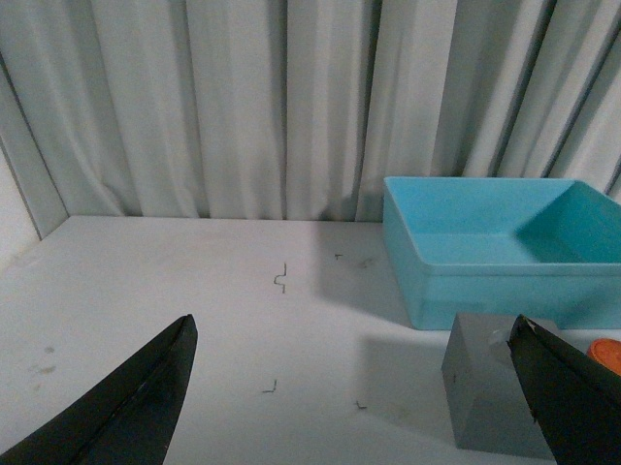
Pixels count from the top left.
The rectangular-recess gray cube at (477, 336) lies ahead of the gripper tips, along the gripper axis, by 17.4 cm.
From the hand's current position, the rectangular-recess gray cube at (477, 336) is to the right.
